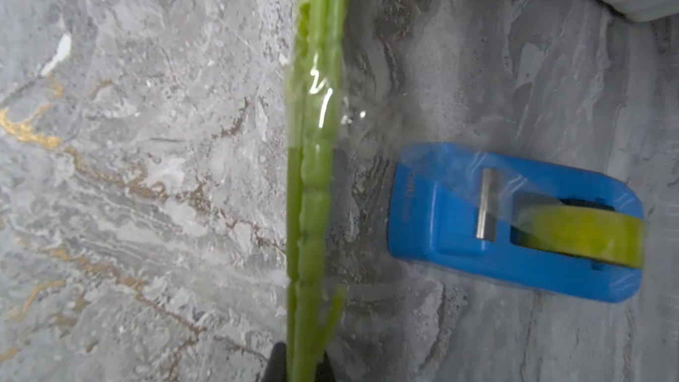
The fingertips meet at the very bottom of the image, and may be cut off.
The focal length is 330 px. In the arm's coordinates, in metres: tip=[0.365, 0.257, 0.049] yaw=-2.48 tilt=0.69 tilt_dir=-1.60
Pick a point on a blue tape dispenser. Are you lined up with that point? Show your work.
Blue tape dispenser: pixel (506, 232)
Spot straight below the gripper: (255, 318)
Offset right in the picture ≈ 0.100 m
Offset up in the picture ≈ 0.030 m
Picture right, in the arm's axes = (cos(yaw), sin(yaw)) = (cos(-2.48), sin(-2.48)) = (-0.789, -0.614)
Picture up, in the arm's axes = (-sin(yaw), cos(yaw)) = (0.614, -0.789)
Move = offset right * picture right + offset up * picture up = 0.100 * (-0.789, -0.614) + 0.030 * (0.614, -0.789) = (-0.060, -0.085) m
Target = tip + move = (0.365, 0.257) + (-0.060, -0.085) = (0.305, 0.172) m
Length of the move = sqrt((-0.060)^2 + (-0.085)^2) = 0.104 m
Lined up (within 0.02 m)? 0.104 >= 0.02, so no
